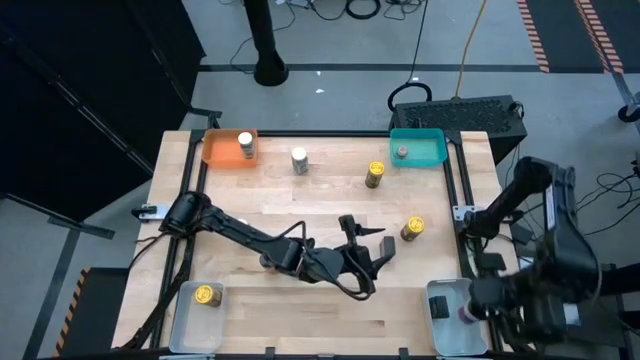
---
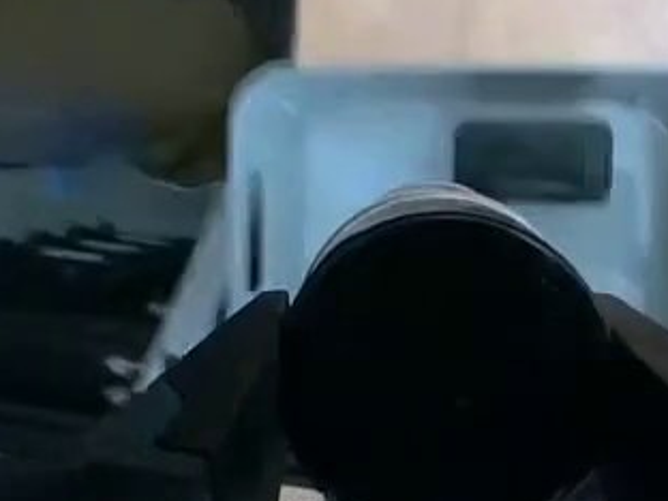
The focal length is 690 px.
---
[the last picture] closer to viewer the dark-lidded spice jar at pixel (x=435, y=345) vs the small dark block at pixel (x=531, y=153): The dark-lidded spice jar.
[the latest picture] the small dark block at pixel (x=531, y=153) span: 2 inches.
